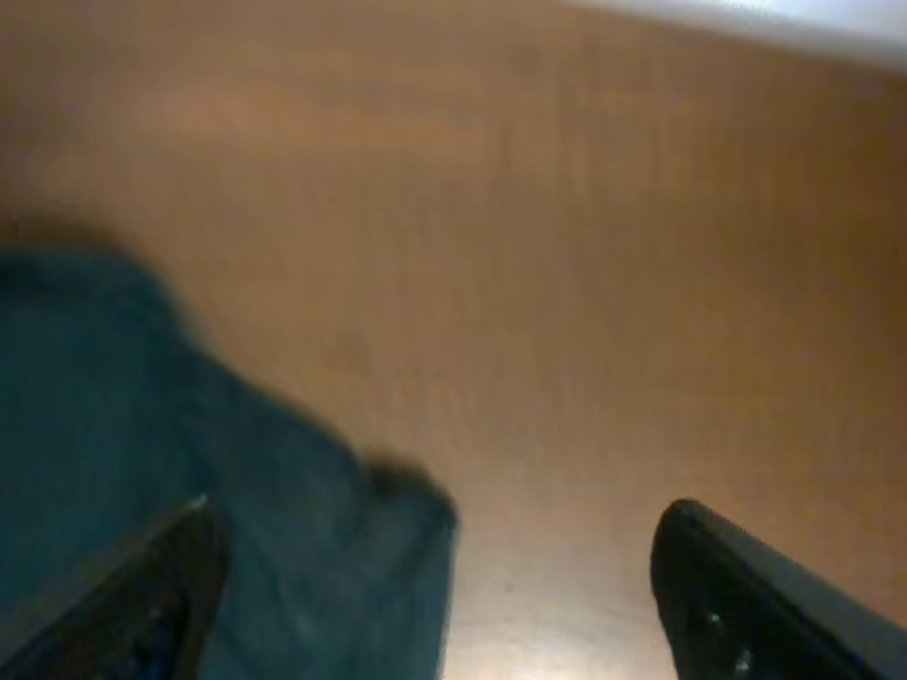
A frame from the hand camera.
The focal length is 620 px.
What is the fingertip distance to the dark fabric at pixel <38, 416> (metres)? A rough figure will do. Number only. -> 0.28
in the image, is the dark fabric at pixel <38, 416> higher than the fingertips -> yes
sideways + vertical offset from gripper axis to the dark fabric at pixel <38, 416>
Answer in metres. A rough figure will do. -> left: 0.19; down: 0.09
